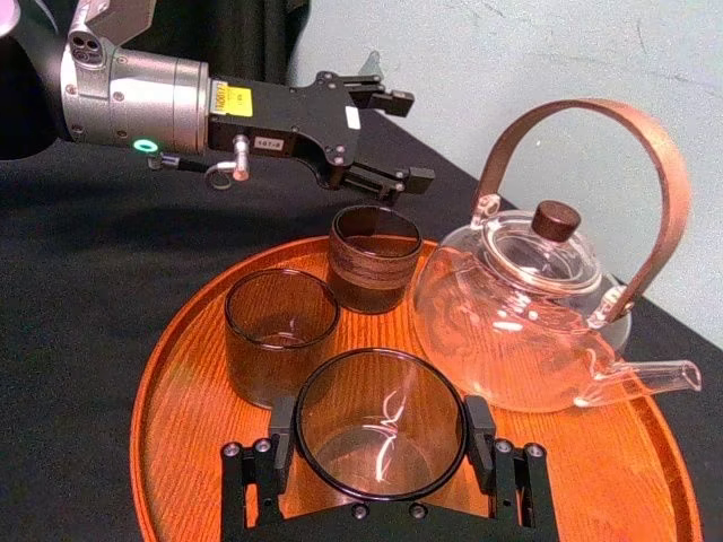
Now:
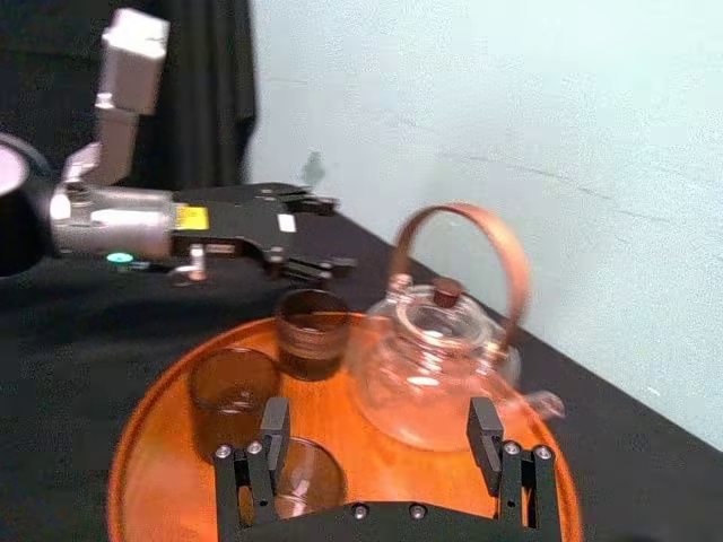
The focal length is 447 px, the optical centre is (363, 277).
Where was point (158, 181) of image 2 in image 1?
hidden
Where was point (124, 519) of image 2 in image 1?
[147, 460]
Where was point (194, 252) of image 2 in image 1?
[238, 145]
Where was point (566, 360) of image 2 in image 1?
[664, 315]
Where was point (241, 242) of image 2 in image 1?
[294, 137]
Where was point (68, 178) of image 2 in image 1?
[74, 27]
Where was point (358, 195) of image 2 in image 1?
[421, 105]
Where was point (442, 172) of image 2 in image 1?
[532, 76]
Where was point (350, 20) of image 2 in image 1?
out of view
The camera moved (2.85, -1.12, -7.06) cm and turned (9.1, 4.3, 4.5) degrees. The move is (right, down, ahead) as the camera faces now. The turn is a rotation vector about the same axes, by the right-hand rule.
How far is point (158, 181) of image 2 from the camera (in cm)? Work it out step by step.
Same point in image 1: hidden, so can't triangulate
Depth by eye: about 99.3 cm
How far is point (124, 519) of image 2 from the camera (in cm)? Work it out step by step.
Same point in image 1: (147, 460)
Lens distortion: small
Without the rotation = (147, 460) rotated by (-9.1, -4.3, -4.5) degrees = (102, 580)
Disparity in y = 580 - 519 = 61 px
Pixels from centre = 580 - 277 = 303 px
Depth = (focal length * move down - pixels from centre * move ahead) / disparity = (447 * (-1.12) - 303 * (-7.06)) / 61 = (-500.64 - (-2139.18)) / 61 = 1638.54 / 61 = 26.9 cm
